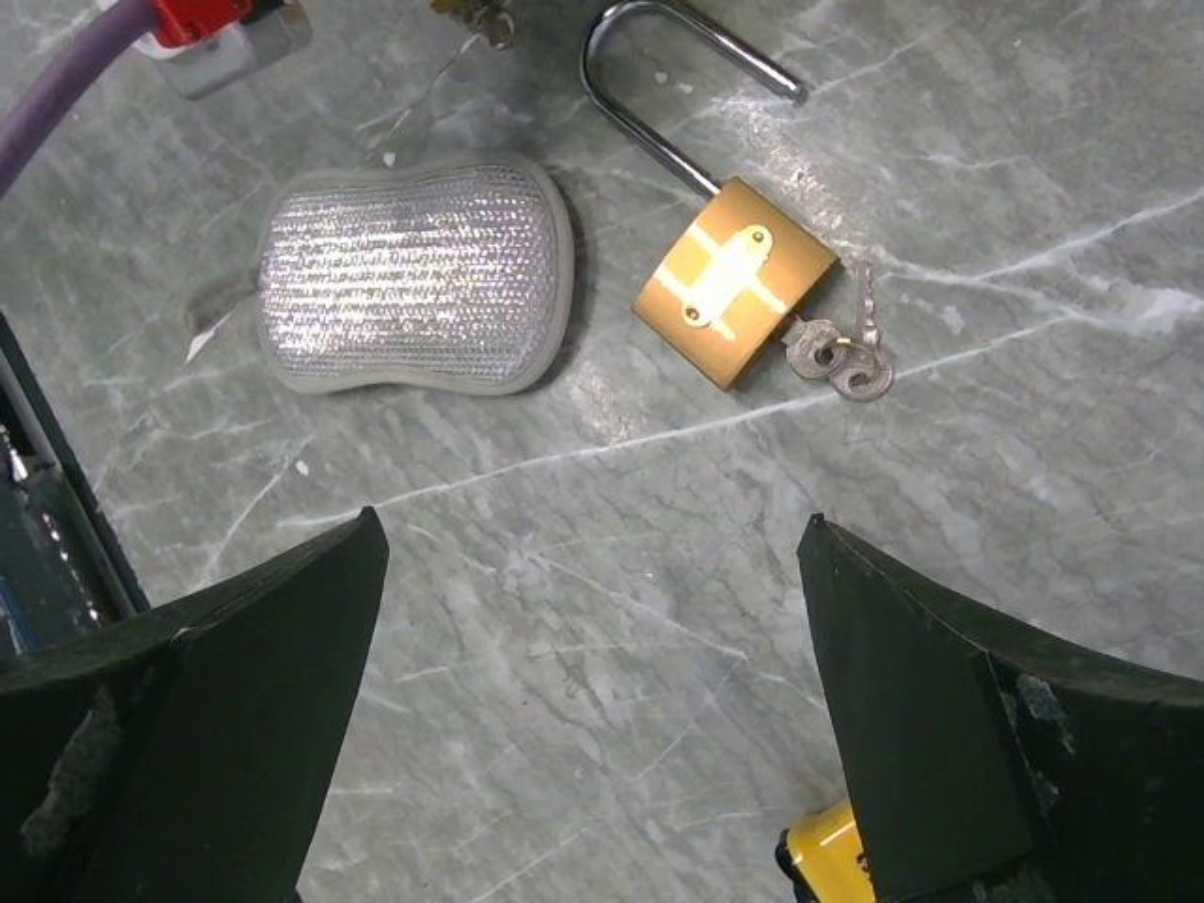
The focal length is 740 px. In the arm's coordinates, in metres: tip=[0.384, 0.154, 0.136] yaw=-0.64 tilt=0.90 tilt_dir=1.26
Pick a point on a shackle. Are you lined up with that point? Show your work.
Shackle: at (766, 74)
Spot straight below the gripper: (733, 486)
Error right in the image ≈ 0.011 m
Error up in the image ≈ 0.139 m
Image right, in the arm's axes = (cos(yaw), sin(yaw)) = (cos(-0.64), sin(-0.64)) = (0.802, -0.597)
Image up, in the arm's axes = (-sin(yaw), cos(yaw)) = (0.597, 0.802)
Move = error right · image right + error up · image up = 0.011 · (0.802, -0.597) + 0.139 · (0.597, 0.802) = (0.092, 0.105) m
Target = tip + move = (0.384, 0.154) + (0.092, 0.105) = (0.476, 0.259) m
Length of the move = √(0.092² + 0.105²) = 0.140 m
Lined up (within 0.02 m)? 0.140 ≥ 0.02, so no
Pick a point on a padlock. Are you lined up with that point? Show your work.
Padlock: at (742, 268)
Spot straight below the gripper: (733, 486)
Error right in the image ≈ 0.006 m
Error up in the image ≈ 0.072 m
Image right, in the arm's axes = (cos(yaw), sin(yaw)) = (cos(-0.64), sin(-0.64)) = (0.802, -0.597)
Image up, in the arm's axes = (-sin(yaw), cos(yaw)) = (0.597, 0.802)
Move = error right · image right + error up · image up = 0.006 · (0.802, -0.597) + 0.072 · (0.597, 0.802) = (0.048, 0.054) m
Target = tip + move = (0.384, 0.154) + (0.048, 0.054) = (0.432, 0.208) m
Length of the move = √(0.048² + 0.054²) = 0.072 m
Lined up (within 0.02 m)? 0.072 ≥ 0.02, so no
